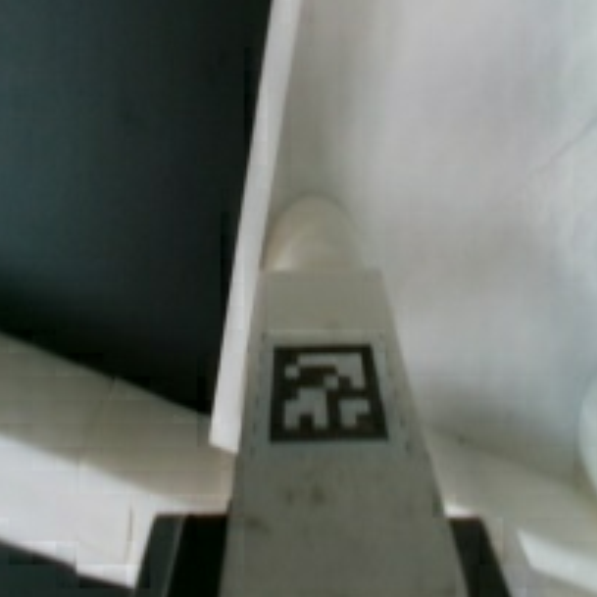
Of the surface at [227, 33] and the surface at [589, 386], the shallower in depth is the surface at [227, 33].
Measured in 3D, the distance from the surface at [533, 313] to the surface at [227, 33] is eleven centimetres.
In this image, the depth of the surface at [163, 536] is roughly eight centimetres.
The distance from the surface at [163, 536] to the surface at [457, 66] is eleven centimetres.
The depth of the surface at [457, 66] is fourteen centimetres.
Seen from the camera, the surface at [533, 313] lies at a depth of fifteen centimetres.
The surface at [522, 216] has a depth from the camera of fifteen centimetres.
